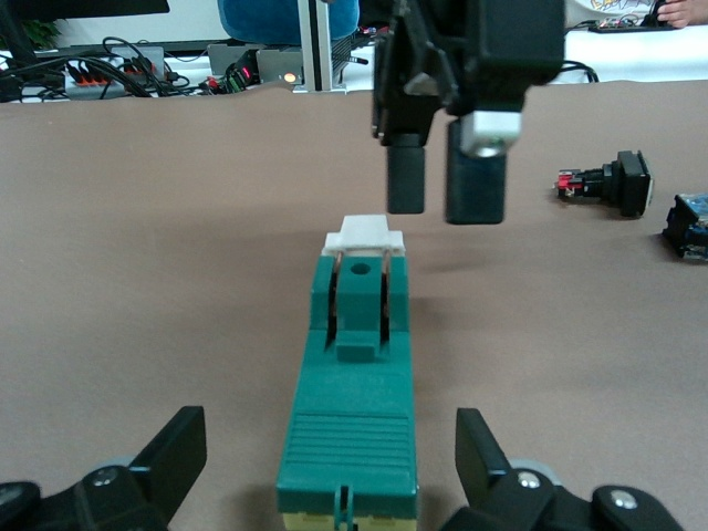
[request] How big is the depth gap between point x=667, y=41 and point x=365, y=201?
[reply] The difference in camera distance, point x=667, y=41 minus point x=365, y=201, is 69.1 cm.
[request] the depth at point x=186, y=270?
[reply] The depth of point x=186, y=270 is 27.5 cm.
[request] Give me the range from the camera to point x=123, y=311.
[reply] The scene depth at point x=123, y=311 is 24.3 cm.
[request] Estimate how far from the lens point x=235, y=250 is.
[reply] In camera coordinates, point x=235, y=250 has a depth of 29.3 cm.
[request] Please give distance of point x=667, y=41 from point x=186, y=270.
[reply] In the real scene, point x=667, y=41 and point x=186, y=270 are separated by 128.2 cm, point to point.
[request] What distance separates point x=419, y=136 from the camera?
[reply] From where the picture was taken, point x=419, y=136 is about 23.6 cm away.
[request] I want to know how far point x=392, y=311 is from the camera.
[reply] The z-distance from the camera to point x=392, y=311 is 17.6 cm.
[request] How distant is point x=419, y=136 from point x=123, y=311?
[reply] In the real scene, point x=123, y=311 and point x=419, y=136 are separated by 19.4 cm, point to point.
